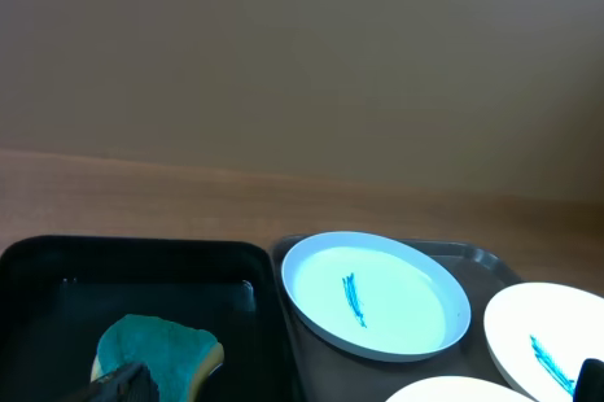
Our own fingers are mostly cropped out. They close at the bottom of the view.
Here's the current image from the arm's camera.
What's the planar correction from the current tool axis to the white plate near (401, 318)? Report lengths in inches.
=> Right by 1.3 inches, down by 6.9 inches
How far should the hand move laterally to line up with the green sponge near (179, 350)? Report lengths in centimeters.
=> Left by 12.0 centimeters
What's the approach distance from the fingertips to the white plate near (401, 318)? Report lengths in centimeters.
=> Approximately 25.4 centimeters
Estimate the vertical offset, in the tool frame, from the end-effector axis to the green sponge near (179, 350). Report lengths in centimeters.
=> Down by 11.3 centimeters
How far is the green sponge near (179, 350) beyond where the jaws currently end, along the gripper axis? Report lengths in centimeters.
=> Approximately 13.8 centimeters
